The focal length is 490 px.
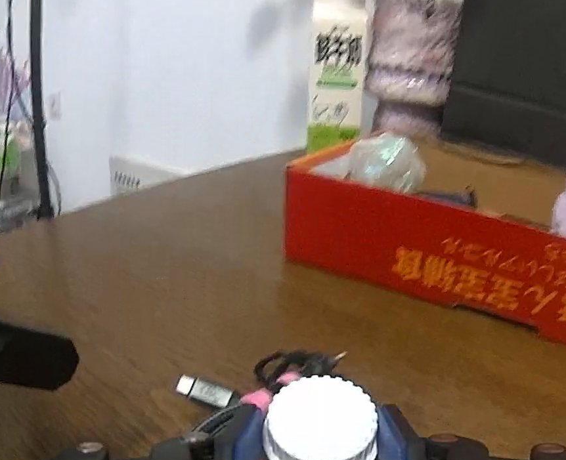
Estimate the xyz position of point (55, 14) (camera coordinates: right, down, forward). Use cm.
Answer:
(-76.1, -74.1, 139.7)

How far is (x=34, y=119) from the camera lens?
792 mm

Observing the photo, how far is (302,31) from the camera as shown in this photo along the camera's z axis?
0.824 meters

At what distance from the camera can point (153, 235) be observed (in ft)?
1.333

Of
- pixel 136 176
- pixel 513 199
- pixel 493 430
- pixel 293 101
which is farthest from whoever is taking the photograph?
pixel 136 176

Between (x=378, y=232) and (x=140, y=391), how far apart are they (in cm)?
18.0

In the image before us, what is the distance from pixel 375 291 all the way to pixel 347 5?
1.473ft

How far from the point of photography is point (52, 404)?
0.212 metres

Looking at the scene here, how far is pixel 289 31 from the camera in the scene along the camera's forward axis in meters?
0.842

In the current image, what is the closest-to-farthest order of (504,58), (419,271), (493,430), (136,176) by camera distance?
(493,430) → (419,271) → (504,58) → (136,176)

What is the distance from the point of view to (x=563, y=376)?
0.240m

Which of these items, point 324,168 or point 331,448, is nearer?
point 331,448

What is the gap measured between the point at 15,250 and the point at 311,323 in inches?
10.60

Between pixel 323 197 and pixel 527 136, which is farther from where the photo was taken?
pixel 527 136

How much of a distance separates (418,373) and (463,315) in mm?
76

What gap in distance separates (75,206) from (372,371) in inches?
61.52

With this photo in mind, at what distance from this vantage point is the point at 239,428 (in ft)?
0.366

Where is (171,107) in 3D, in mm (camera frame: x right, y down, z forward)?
(-262, -293, 1111)

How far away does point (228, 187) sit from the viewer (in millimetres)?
539

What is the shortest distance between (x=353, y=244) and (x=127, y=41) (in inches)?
42.52

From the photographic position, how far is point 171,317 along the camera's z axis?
291 mm

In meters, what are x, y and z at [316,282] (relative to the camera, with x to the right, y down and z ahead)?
(0.023, 0.036, 0.338)

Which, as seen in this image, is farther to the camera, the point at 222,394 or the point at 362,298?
the point at 362,298
